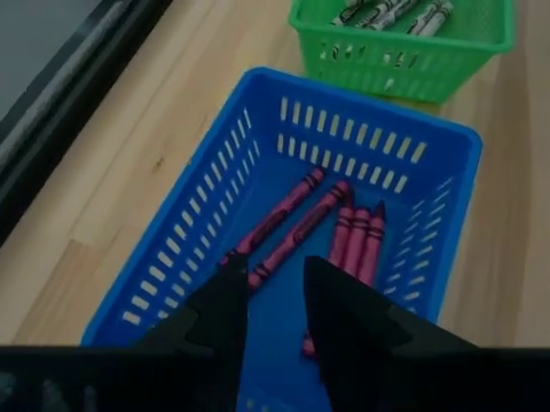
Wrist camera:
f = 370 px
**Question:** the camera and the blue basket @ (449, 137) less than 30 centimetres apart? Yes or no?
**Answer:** Yes.

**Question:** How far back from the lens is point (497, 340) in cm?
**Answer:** Approx. 18.2 centimetres.

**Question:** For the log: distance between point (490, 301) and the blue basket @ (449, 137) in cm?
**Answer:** Approx. 8.5 centimetres.

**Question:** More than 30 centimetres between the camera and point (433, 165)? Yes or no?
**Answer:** No.

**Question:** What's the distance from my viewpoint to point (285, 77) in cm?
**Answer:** Approx. 18.1 centimetres.

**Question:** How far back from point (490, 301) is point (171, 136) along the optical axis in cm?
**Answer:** Approx. 5.0 centimetres.

